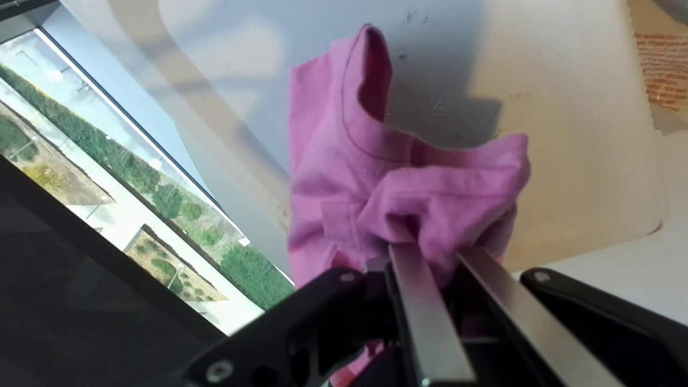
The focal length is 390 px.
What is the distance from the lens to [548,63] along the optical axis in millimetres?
222

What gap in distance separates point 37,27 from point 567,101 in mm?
1591

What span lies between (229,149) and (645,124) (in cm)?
26.9

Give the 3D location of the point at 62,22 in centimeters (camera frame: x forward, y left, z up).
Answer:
(125.7, 90.4, 55.1)

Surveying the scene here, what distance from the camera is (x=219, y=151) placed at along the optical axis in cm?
29.3

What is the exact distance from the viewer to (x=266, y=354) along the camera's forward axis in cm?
8.4

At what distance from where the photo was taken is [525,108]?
0.796ft

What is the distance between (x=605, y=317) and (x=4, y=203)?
1.033 m

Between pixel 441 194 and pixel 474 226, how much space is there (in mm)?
14

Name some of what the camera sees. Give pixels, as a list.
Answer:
- pink cloth (384, 172)

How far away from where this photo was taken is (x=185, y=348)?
1.040 m

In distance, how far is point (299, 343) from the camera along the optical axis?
9.1 centimetres

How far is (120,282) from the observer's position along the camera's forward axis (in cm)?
93.7

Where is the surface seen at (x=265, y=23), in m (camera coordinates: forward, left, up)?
(0.233, 0.048, 0.101)

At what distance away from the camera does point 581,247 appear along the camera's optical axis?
0.295 meters

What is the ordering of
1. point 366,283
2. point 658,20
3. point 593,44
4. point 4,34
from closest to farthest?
point 366,283 → point 593,44 → point 658,20 → point 4,34

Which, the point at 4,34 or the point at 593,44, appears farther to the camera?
the point at 4,34

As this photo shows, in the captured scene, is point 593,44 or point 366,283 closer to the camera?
point 366,283
